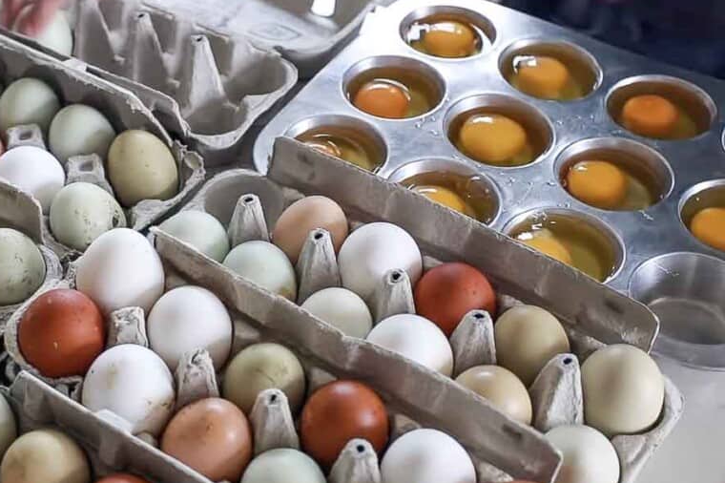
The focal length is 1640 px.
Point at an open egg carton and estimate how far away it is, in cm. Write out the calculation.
Pixel: (449, 243)
Edge pixels: (223, 173), (680, 404)
Span in the image = √((680 − 223)² + (404 − 173)²) = 512 px
Actual span ≈ 26.5 cm
Distance from the camera = focal length × actual span ÷ span in the image = 1640 × 26.5 ÷ 512 = 84.9 cm
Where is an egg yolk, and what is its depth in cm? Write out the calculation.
Pixel: (492, 138)
Edge pixels: (458, 135), (527, 142)
Span in the image = √((527 − 458)² + (142 − 135)²) = 69 px
Actual span ≈ 4.2 cm
Distance from the camera = focal length × actual span ÷ span in the image = 1640 × 4.2 ÷ 69 = 99.8 cm
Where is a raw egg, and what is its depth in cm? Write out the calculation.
Pixel: (210, 439)
Edge pixels: (170, 421), (252, 456)
Span in the image = √((252 − 170)² + (456 − 421)²) = 89 px
Actual span ≈ 4.2 cm
Distance from the camera = focal length × actual span ÷ span in the image = 1640 × 4.2 ÷ 89 = 77.4 cm
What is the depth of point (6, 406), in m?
0.793
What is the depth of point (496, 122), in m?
1.008
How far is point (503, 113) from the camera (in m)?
1.023
